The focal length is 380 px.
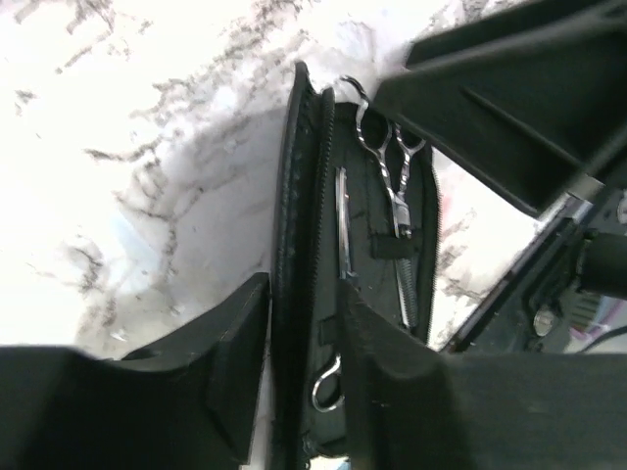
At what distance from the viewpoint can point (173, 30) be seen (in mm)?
165

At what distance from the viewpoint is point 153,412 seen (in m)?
0.05

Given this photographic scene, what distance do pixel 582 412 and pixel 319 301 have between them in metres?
0.19

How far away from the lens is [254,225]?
0.20 meters

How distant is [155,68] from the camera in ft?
0.54

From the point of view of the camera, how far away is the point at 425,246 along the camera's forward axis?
0.837 feet

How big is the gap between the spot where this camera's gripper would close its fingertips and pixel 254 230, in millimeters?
62

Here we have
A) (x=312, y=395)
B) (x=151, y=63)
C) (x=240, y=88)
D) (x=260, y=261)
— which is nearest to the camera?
(x=151, y=63)

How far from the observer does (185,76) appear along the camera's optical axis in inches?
6.72

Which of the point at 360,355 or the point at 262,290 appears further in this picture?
the point at 262,290

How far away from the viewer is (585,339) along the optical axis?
43.7cm

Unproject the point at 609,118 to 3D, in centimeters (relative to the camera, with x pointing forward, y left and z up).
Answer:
(12.3, -9.5, 3.9)

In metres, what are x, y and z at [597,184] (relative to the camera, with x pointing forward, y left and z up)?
(0.142, -0.106, 0.021)

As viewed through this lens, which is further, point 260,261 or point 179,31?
point 260,261

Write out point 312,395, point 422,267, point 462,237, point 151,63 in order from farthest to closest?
point 462,237 > point 422,267 > point 312,395 > point 151,63

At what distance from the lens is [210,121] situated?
0.589 ft

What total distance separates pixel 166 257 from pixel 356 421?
0.13m

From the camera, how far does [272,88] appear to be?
0.635 ft

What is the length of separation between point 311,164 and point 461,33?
0.11 meters

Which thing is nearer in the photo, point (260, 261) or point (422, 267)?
point (260, 261)

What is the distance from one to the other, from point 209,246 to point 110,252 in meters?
0.04

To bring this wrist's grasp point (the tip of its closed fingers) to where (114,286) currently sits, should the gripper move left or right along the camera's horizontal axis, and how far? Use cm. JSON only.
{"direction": "left", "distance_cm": 8.3}

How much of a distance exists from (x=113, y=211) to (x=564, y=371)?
171mm

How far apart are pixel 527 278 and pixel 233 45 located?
0.32 meters

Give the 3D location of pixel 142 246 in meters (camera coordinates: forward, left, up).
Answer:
(0.172, 0.078, -0.003)

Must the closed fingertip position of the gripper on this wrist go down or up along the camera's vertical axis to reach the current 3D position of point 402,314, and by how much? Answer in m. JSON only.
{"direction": "down", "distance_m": 0.032}

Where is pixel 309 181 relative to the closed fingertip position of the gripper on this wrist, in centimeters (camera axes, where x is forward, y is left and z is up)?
(-0.5, -0.4, 4.1)
